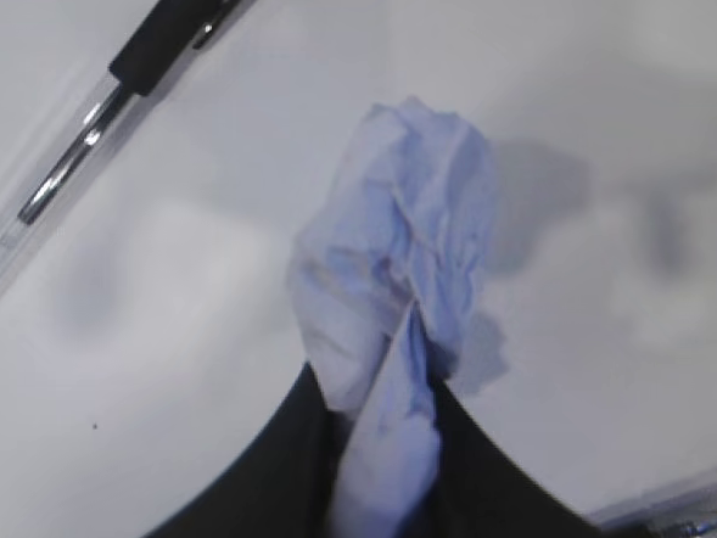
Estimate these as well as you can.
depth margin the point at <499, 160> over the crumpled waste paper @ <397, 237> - 0.062 meters
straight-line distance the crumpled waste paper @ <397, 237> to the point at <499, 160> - 0.073 meters
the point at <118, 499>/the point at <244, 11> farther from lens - the point at <118, 499>
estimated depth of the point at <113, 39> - 0.143 meters
